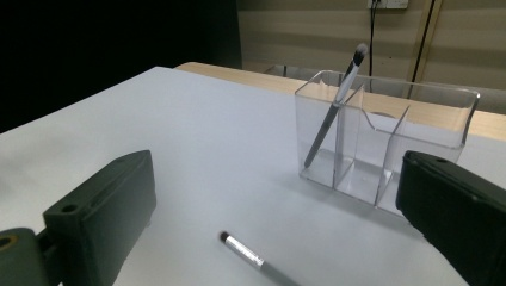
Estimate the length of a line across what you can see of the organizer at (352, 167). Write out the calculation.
Actual span ≈ 12.6 cm
Edge pixels: (297, 134), (458, 154)
Span in the image = √((458 - 297)² + (154 - 134)²) = 162 px
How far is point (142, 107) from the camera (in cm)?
48.2
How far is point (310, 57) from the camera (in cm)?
156.9
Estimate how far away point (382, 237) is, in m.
0.217
